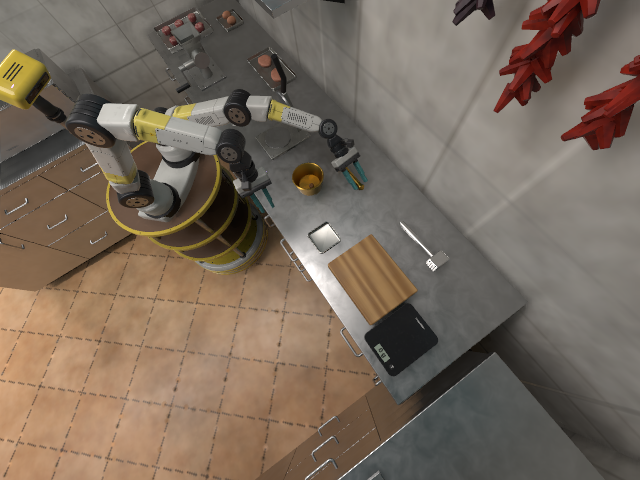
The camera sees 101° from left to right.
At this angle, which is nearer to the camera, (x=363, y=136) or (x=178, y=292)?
(x=363, y=136)

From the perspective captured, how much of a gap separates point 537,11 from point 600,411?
135.7cm

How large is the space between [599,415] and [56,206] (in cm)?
288.2

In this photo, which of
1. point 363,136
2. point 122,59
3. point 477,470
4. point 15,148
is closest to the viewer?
point 477,470

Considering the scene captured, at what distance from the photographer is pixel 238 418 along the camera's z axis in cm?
172.2

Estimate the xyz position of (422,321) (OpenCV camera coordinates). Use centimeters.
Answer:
(37.5, 29.8, 96.5)

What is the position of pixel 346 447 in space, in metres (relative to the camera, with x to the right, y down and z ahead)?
(0.107, 0.837, 1.063)

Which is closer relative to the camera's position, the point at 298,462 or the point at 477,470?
the point at 477,470

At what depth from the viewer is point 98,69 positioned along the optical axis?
1.697m

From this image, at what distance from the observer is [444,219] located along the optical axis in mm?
1105

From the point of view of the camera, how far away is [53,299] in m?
2.111

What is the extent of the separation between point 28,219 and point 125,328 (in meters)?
0.930

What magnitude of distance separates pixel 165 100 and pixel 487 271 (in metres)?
2.460

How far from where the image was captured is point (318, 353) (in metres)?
1.809

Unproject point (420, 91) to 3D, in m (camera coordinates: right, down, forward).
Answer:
(0.320, -0.474, 0.841)

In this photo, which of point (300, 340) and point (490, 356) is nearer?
point (490, 356)

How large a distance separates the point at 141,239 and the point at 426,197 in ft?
7.374

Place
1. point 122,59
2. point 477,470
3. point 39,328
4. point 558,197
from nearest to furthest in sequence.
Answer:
point 558,197 → point 477,470 → point 122,59 → point 39,328

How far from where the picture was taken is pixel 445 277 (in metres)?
1.027

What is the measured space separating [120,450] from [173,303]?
0.953 meters

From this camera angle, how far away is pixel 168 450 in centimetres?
169.6

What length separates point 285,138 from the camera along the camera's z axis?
1.286 m

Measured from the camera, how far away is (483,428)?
0.859 meters
